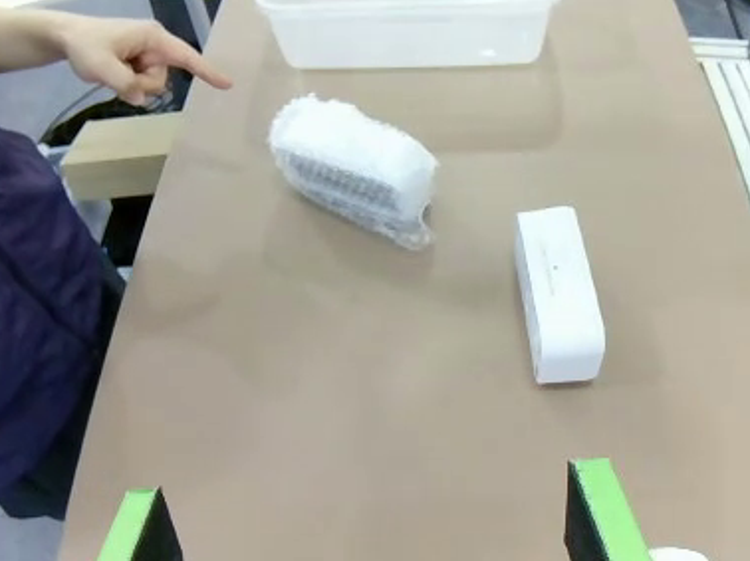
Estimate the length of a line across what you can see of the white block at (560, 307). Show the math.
Actual size ≈ 14.0 cm
Edge pixels: (545, 209), (573, 381)
Size in the image = sqrt((573 - 545)^2 + (381 - 209)^2) = 174 px
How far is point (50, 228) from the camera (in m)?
0.655
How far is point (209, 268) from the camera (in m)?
0.658
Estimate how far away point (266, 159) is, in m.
0.728
